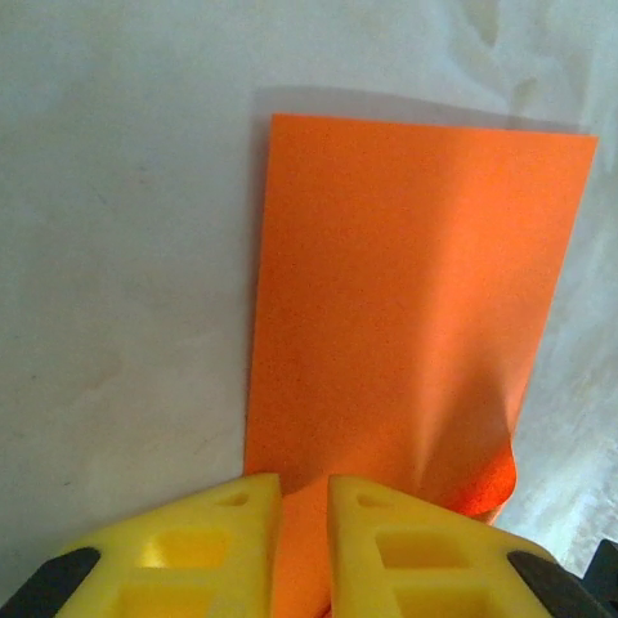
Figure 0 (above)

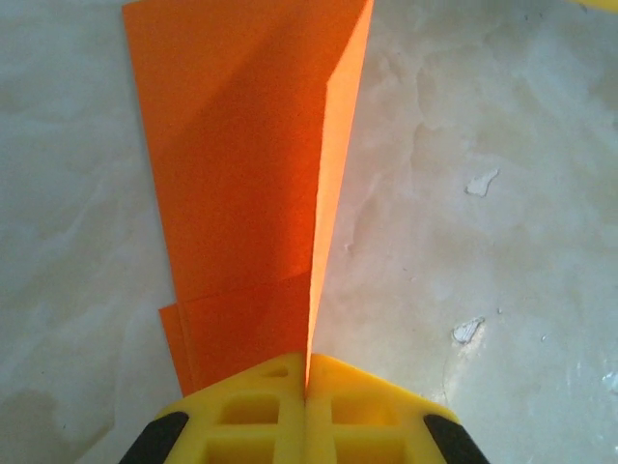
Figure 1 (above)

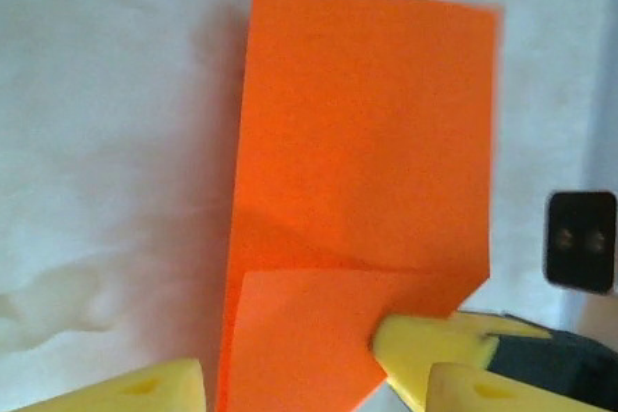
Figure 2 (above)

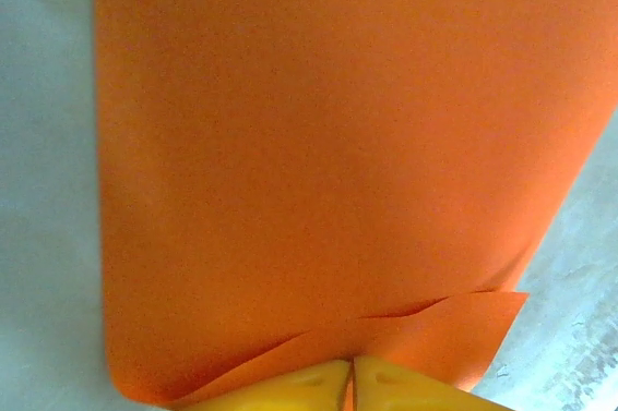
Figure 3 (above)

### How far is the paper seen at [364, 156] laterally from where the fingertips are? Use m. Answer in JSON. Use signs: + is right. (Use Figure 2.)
{"right_m": 0.018}

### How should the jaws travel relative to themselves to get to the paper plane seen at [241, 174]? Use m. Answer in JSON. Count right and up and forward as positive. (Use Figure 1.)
{"right_m": -0.020, "up_m": 0.037, "forward_m": 0.045}

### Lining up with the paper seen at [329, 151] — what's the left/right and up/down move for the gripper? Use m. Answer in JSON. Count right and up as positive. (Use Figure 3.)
{"right_m": -0.003, "up_m": 0.054}

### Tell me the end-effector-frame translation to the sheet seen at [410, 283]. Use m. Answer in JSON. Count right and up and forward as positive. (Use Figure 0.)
{"right_m": 0.020, "up_m": 0.034, "forward_m": 0.020}

